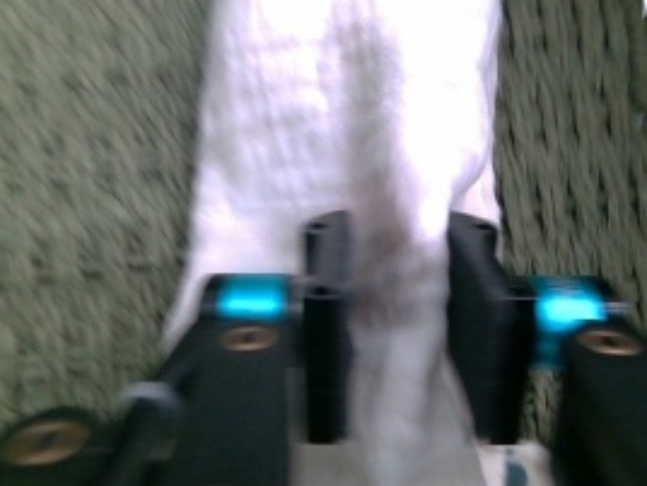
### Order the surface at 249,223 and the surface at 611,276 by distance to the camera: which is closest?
the surface at 249,223

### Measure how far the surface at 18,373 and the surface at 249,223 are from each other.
around 6.5 centimeters

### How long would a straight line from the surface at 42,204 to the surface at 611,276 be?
around 14.4 centimeters

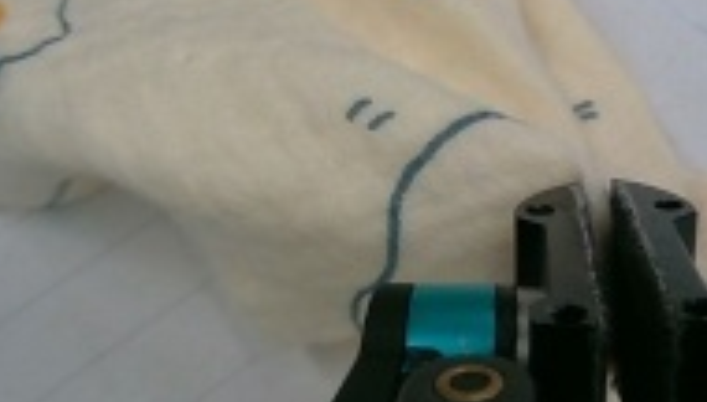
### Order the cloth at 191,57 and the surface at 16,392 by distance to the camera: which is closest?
the cloth at 191,57

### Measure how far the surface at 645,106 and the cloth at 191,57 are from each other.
around 8.0 centimeters

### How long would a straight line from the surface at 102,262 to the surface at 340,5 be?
around 7.0 centimeters

